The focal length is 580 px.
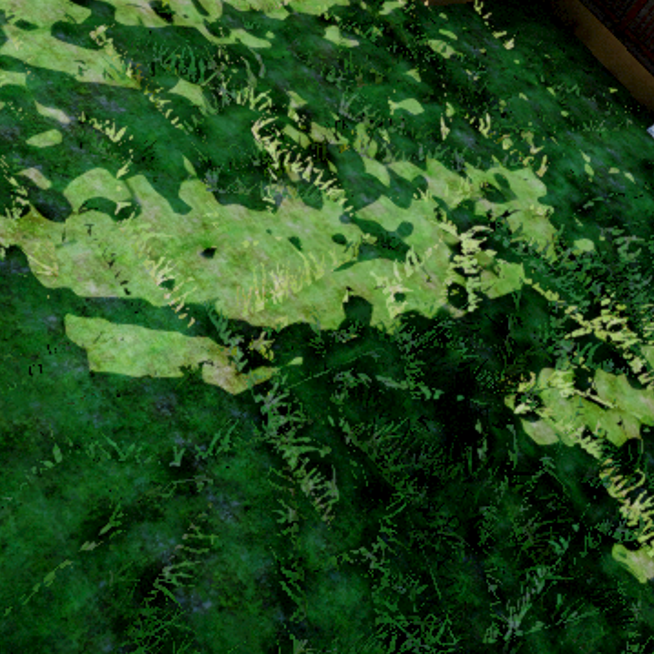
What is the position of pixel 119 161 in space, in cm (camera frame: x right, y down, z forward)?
(-165, -134, 484)

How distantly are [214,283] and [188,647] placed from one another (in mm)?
2467

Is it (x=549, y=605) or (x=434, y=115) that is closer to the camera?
(x=549, y=605)

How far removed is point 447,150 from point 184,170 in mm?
2839

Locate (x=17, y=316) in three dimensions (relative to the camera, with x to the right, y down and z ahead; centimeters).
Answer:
(-203, -7, 402)

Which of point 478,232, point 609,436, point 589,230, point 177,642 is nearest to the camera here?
point 177,642

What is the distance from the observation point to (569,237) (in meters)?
6.13

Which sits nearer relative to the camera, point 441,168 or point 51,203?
point 51,203

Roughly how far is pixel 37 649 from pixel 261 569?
1.22 metres

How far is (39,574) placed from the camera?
11.0 ft

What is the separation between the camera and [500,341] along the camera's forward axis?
5.13m

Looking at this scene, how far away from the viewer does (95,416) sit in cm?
384

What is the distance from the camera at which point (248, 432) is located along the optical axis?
407cm

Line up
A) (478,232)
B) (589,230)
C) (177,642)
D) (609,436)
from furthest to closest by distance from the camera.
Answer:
1. (589,230)
2. (478,232)
3. (609,436)
4. (177,642)

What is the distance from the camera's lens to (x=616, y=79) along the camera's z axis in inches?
324

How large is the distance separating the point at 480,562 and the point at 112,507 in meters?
2.48

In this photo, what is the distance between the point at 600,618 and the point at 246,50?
6022mm

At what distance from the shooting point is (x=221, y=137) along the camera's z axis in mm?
5350

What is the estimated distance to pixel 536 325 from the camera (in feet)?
17.6

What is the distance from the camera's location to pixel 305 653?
11.5 ft

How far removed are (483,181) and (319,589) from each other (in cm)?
442

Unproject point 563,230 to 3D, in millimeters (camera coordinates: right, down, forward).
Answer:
(2594, -1051, 6165)

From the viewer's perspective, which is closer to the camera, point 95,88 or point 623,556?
point 623,556
